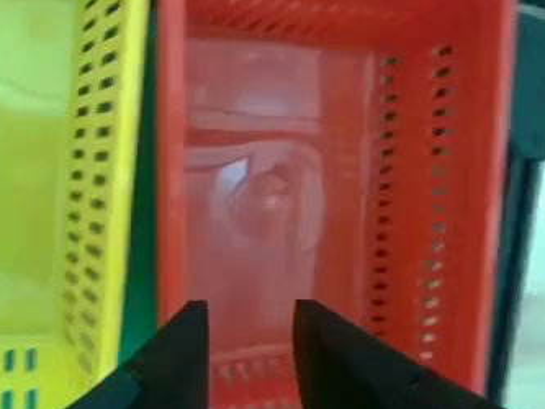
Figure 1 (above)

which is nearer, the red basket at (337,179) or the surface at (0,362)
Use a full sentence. Of the red basket at (337,179) and the surface at (0,362), the one in front from the camera's view is the surface at (0,362).
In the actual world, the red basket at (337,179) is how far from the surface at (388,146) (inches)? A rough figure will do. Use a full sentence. A straight line from the red basket at (337,179) to the surface at (388,146) would be 1 inch long.
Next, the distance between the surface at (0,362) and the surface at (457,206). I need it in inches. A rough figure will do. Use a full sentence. The actual distance between the surface at (0,362) and the surface at (457,206) is close to 7 inches.
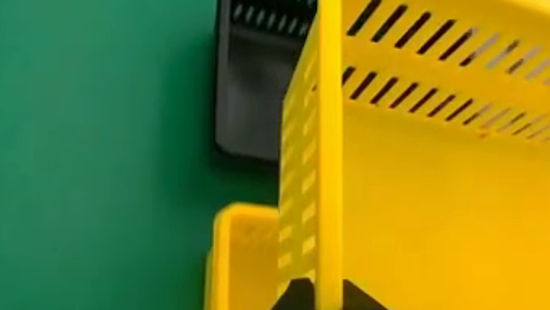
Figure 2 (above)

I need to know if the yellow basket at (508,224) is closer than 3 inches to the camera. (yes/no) No.
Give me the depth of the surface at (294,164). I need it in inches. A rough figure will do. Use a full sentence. The range from the camera to the surface at (294,164) is 5 inches.
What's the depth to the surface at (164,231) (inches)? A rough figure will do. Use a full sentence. Seen from the camera, the surface at (164,231) lies at a depth of 11 inches.
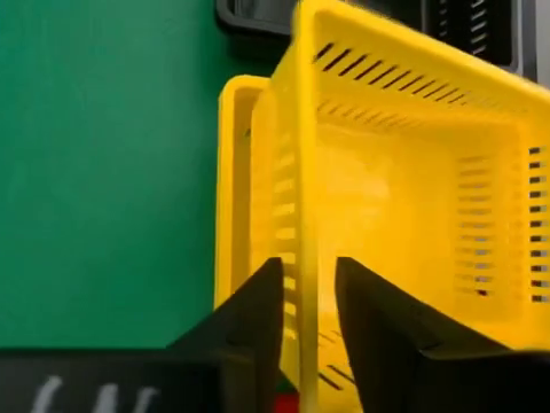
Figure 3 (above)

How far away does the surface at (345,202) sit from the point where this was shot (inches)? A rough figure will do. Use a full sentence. The depth at the surface at (345,202) is 7 inches.
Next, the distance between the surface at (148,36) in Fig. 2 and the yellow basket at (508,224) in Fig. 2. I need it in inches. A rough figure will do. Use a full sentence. Going straight from the surface at (148,36) in Fig. 2 to the yellow basket at (508,224) in Fig. 2 covers 8 inches.
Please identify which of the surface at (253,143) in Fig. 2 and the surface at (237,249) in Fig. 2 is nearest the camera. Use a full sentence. When the surface at (253,143) in Fig. 2 and the surface at (237,249) in Fig. 2 are compared by distance to the camera, the closer is the surface at (237,249) in Fig. 2.
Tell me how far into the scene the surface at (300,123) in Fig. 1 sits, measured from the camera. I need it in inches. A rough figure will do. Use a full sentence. From the lens, the surface at (300,123) in Fig. 1 is about 9 inches away.
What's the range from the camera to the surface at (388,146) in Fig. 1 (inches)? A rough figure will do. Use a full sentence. The distance between the lens and the surface at (388,146) in Fig. 1 is 9 inches.
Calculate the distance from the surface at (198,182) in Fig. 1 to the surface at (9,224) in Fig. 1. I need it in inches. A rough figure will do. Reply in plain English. Straight-line distance, the surface at (198,182) in Fig. 1 to the surface at (9,224) in Fig. 1: 3 inches.
